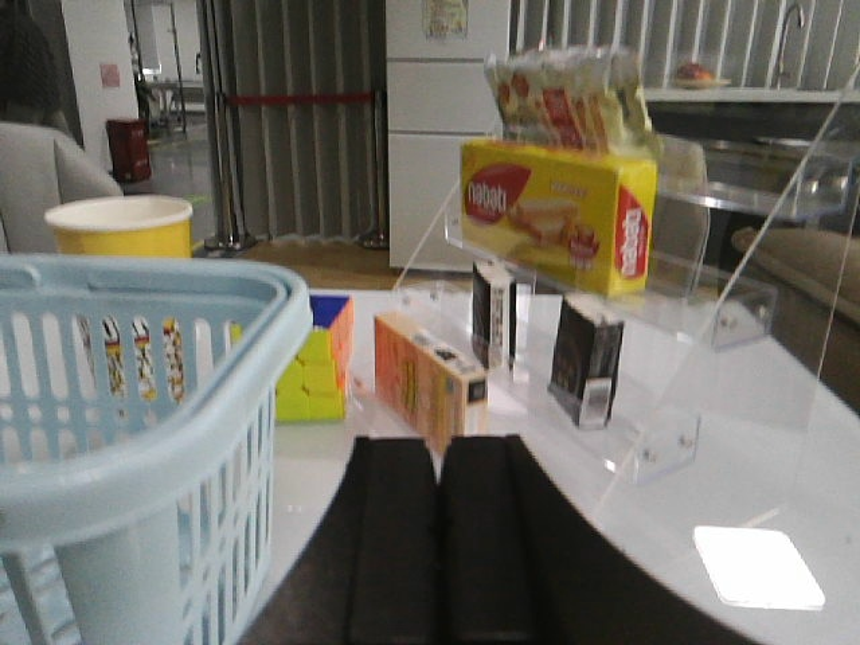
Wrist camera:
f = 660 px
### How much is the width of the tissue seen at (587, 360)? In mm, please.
48 mm

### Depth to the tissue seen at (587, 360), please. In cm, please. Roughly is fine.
43 cm

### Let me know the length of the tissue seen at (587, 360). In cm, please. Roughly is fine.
8 cm

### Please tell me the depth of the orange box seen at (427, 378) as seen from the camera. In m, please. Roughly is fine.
0.54 m

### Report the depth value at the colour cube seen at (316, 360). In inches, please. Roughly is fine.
23 in

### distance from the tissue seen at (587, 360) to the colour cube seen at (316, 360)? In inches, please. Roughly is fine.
10 in

